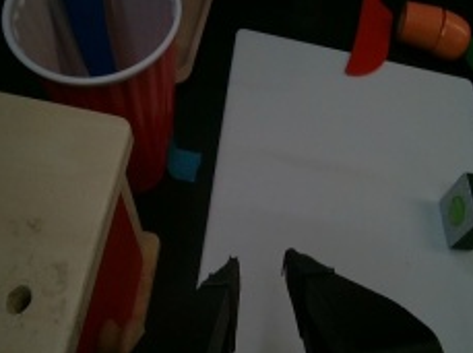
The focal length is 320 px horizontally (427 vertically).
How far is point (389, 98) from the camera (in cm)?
31.6
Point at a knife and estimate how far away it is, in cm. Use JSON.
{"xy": [374, 17], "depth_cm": 36.0}
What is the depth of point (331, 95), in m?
0.31
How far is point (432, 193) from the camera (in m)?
0.28
